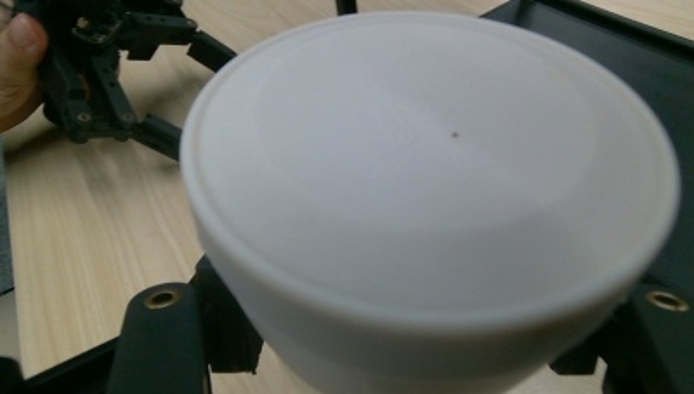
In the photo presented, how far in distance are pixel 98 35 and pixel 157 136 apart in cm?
7.9

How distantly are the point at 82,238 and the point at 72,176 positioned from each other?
0.07m

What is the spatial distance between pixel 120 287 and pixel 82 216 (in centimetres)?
7.9

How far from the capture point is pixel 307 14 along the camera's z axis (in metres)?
0.44

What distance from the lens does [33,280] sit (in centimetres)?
25.0

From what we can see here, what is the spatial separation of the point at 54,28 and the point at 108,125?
0.07m

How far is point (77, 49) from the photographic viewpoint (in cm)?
27.2

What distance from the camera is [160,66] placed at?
404 millimetres

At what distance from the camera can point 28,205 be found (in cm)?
29.2

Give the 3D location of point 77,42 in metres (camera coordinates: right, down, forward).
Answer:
(-0.190, -0.109, 0.269)

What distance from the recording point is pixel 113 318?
0.749ft

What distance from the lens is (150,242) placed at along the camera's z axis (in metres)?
0.26

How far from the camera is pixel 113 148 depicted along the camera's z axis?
1.079 ft

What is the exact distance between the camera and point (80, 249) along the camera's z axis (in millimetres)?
264

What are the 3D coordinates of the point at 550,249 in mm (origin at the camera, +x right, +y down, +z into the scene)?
(27, 7, 48)

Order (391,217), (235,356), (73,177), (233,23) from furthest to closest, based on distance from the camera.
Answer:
(233,23)
(73,177)
(235,356)
(391,217)

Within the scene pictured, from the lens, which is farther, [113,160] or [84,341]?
[113,160]

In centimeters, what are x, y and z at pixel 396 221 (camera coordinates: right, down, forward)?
(0.7, 0.3, 5.1)

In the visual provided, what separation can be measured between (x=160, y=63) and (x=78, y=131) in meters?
0.18

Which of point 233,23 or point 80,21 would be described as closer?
point 80,21

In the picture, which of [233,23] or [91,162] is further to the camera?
[233,23]

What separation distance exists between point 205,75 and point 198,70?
14 mm

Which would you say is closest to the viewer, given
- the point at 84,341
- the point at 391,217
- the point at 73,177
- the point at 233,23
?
the point at 391,217
